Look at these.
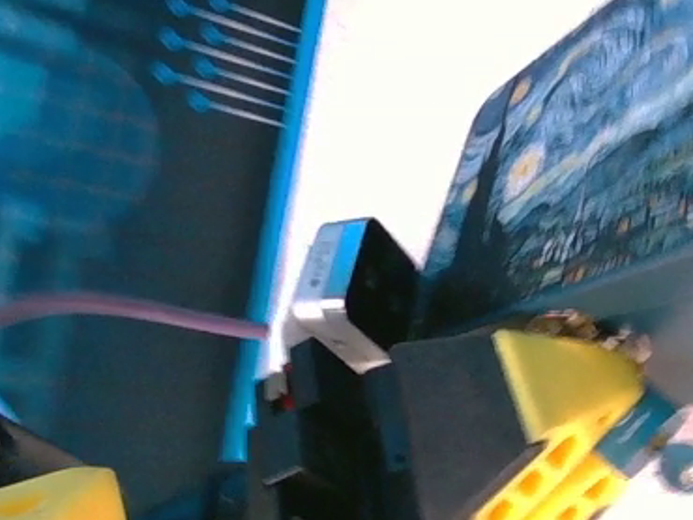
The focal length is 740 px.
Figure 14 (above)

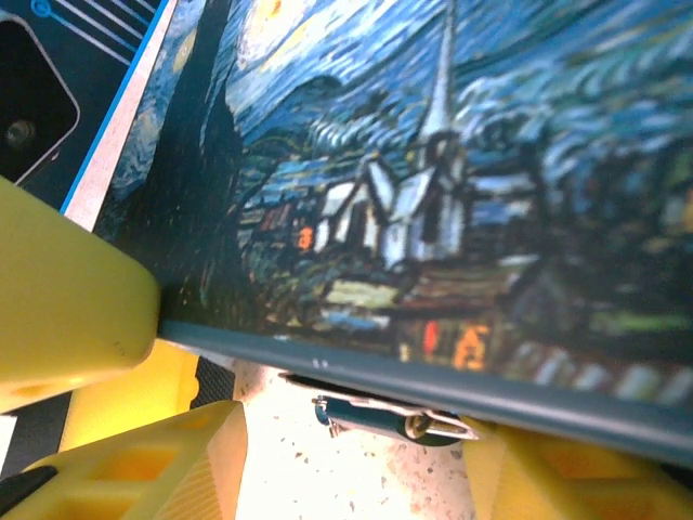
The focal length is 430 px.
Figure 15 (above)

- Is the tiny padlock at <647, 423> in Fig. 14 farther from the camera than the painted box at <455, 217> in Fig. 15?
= Yes.
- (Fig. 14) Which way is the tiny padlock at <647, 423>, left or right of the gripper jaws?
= right
